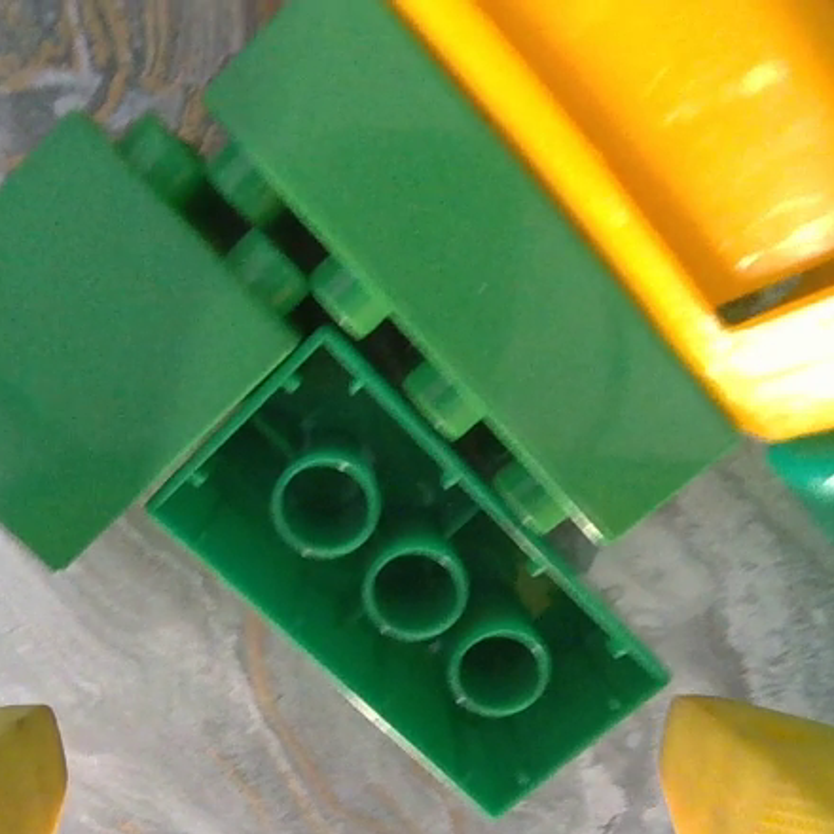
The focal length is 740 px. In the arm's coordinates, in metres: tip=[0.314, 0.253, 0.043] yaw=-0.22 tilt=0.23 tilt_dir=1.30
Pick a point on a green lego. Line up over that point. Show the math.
Green lego: pixel (448, 241)
Where the gripper would land: (363, 726)
Error right in the picture ≈ 0.009 m
Error up in the picture ≈ 0.059 m
Picture right, in the arm's axes = (cos(yaw), sin(yaw)) = (cos(-0.22), sin(-0.22)) = (0.976, -0.218)
Picture up, in the arm's axes = (-sin(yaw), cos(yaw)) = (0.218, 0.976)
Move = error right × picture right + error up × picture up = 0.009 × (0.976, -0.218) + 0.059 × (0.218, 0.976) = (0.022, 0.056) m
Target = tip + move = (0.314, 0.253) + (0.022, 0.056) = (0.336, 0.309) m
Distance to move = √(0.022² + 0.056²) = 0.060 m
Lined up before moving (within 0.02 m)? 0.060 ≥ 0.02, so no
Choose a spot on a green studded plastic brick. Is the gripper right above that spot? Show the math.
Green studded plastic brick: pixel (338, 512)
Where the gripper would land: (363, 726)
Error right in the picture ≈ -0.002 m
Error up in the picture ≈ 0.026 m
Picture right, in the arm's axes = (cos(yaw), sin(yaw)) = (cos(-0.22), sin(-0.22)) = (0.976, -0.218)
Picture up, in the arm's axes = (-sin(yaw), cos(yaw)) = (0.218, 0.976)
Move = error right × picture right + error up × picture up = -0.002 × (0.976, -0.218) + 0.026 × (0.218, 0.976) = (0.004, 0.026) m
Target = tip + move = (0.314, 0.253) + (0.004, 0.026) = (0.318, 0.279) m
Distance to move = √(0.004² + 0.026²) = 0.026 m
Lined up (within 0.02 m)? 0.026 ≥ 0.02, so no
